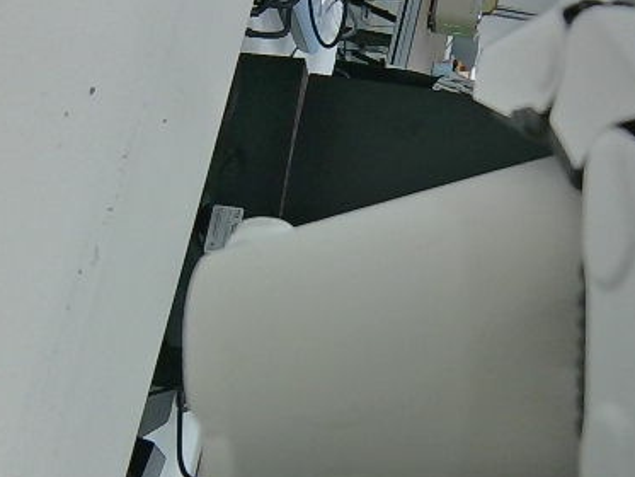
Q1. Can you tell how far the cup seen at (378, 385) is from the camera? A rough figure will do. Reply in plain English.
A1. 11 cm, roughly.

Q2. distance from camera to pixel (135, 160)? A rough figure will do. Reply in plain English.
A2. It's 42 cm away.

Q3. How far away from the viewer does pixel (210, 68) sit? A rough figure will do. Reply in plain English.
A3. The depth is 51 cm.

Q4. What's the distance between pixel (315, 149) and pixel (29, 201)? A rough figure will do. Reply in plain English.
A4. It comes to 40 cm.

